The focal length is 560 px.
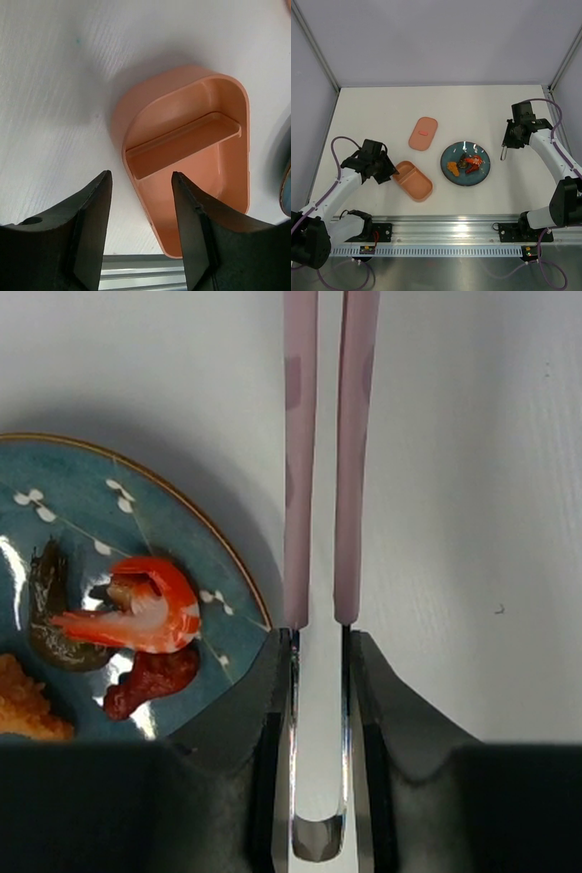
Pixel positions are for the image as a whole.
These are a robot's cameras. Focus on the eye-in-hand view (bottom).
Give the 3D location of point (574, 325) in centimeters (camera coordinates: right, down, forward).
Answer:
(10.9, -9.9, 20.6)

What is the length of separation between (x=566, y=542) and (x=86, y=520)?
0.221m

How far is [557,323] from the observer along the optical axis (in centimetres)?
20.7

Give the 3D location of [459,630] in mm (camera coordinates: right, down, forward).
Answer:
(81, 23, 265)

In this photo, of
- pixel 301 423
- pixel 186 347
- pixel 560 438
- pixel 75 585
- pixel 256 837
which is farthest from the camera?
pixel 75 585

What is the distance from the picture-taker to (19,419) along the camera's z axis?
0.273 m

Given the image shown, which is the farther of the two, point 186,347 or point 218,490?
point 218,490

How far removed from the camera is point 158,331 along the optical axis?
243 mm

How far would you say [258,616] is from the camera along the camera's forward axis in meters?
0.253

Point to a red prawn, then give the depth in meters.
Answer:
[145, 612], 0.266 meters

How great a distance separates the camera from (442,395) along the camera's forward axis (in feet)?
0.743

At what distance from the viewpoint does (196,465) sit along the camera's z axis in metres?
0.263

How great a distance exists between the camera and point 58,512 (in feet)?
0.898

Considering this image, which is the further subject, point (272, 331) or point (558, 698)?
point (558, 698)

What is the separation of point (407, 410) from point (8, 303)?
0.599ft

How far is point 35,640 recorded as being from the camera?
302 millimetres

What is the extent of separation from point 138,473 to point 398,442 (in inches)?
4.36

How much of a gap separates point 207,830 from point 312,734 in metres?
0.264
